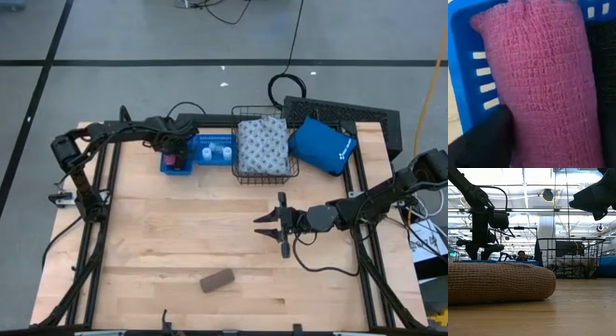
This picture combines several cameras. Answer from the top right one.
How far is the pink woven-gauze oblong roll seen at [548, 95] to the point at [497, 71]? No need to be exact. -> 2 centimeters.
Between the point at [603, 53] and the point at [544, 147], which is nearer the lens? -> The point at [544, 147].
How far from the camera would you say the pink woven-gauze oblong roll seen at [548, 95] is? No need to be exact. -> 9 centimeters.
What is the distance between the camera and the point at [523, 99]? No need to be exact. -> 9 centimeters.
